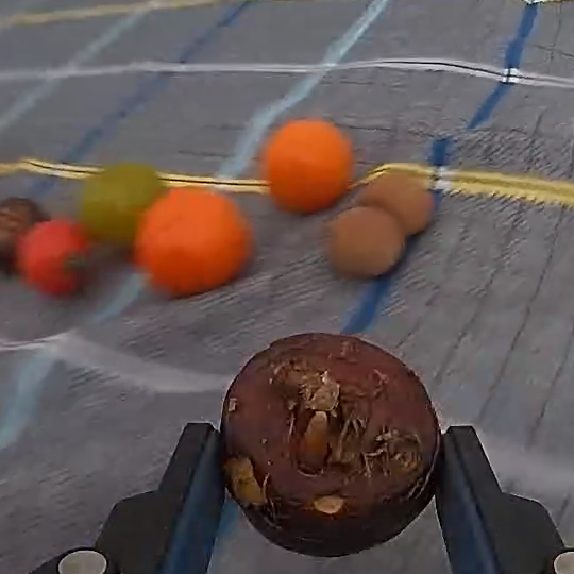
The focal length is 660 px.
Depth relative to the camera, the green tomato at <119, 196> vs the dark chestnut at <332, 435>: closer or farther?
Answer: farther
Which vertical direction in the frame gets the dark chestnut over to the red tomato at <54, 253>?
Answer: up
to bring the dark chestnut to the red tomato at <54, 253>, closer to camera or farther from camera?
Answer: farther
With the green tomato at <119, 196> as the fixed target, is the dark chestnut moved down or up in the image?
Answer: up
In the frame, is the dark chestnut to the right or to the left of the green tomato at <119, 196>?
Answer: right
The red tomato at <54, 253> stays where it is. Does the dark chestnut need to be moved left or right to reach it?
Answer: left
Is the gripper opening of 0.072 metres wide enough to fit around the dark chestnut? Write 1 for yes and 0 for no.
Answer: 1
